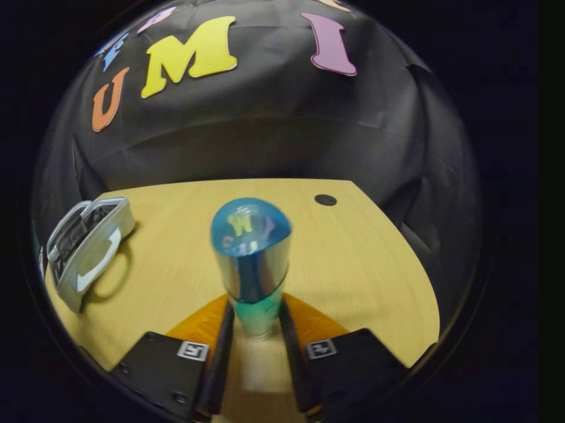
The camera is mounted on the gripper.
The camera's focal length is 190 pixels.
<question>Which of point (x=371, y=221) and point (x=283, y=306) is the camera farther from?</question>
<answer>Point (x=371, y=221).</answer>
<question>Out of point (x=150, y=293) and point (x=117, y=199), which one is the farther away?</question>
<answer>Point (x=117, y=199).</answer>
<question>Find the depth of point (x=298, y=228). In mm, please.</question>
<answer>340 mm.</answer>
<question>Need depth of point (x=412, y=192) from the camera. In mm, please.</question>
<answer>690 mm.</answer>
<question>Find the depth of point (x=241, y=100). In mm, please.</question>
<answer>417 mm.</answer>
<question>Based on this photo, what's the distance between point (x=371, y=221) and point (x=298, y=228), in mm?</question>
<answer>171 mm.</answer>
